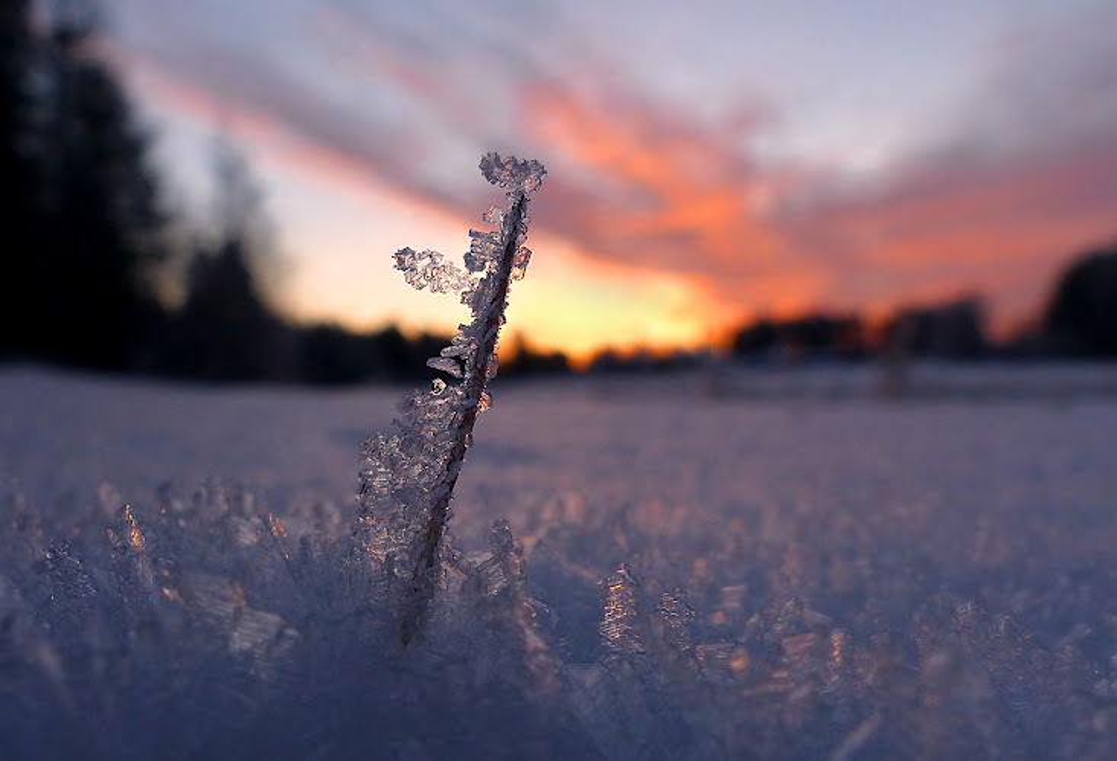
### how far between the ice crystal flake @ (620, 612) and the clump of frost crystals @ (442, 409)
~34 mm.

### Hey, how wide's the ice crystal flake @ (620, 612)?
~4 mm.

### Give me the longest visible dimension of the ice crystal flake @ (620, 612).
~10 mm.

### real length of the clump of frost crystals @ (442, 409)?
~56 mm.

